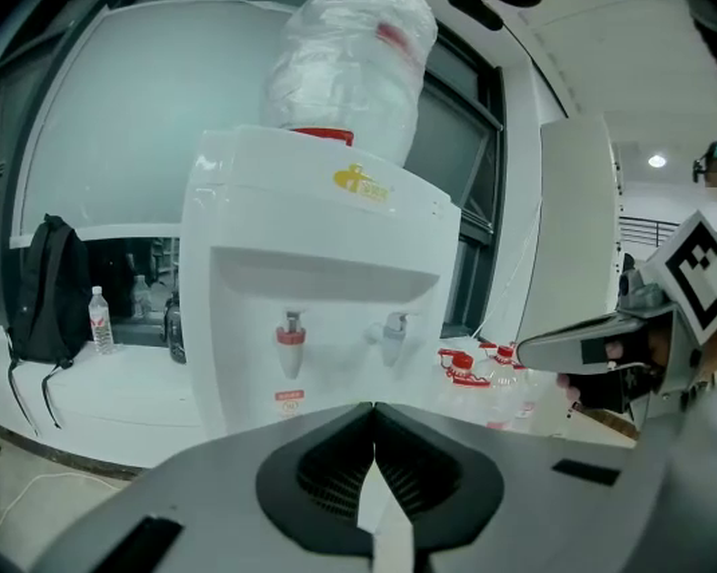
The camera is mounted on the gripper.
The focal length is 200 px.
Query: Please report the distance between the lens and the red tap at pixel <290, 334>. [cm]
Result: 15.8
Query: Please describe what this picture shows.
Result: A gripper with dark fingertips is positioned before a white water dispenser in an indoor space, with a backpack and a bottle on a ledge to the left and large red-capped bottles to the right.
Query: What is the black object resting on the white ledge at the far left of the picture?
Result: A backpack
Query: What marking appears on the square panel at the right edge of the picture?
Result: It bears a black-and-white geometric pattern resembling a fiducial marker.
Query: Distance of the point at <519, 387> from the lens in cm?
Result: 61.0
